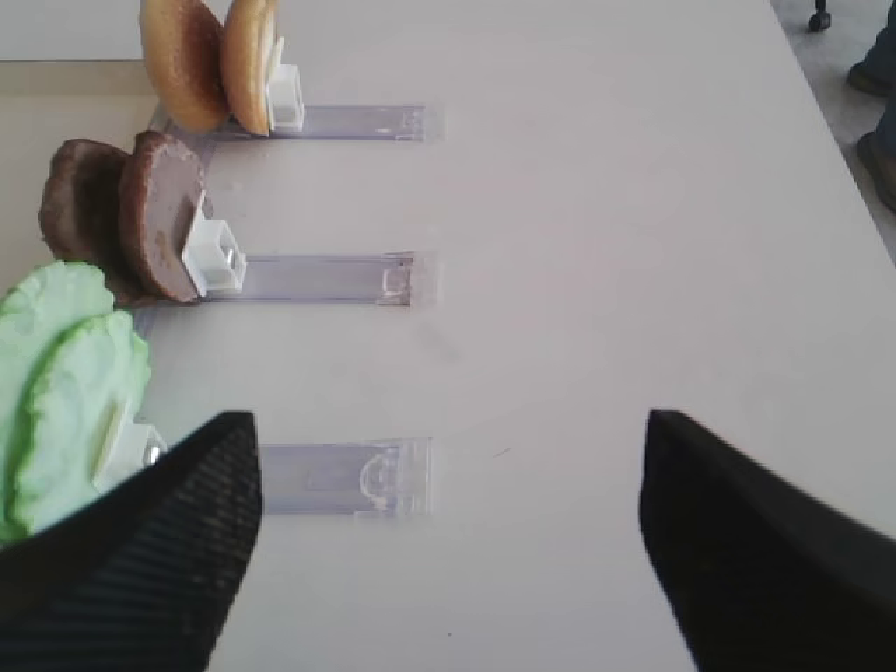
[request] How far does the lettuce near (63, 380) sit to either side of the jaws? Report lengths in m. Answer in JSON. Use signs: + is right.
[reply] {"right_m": -0.124}
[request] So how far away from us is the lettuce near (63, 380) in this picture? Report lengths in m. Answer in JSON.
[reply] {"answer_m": 0.223}
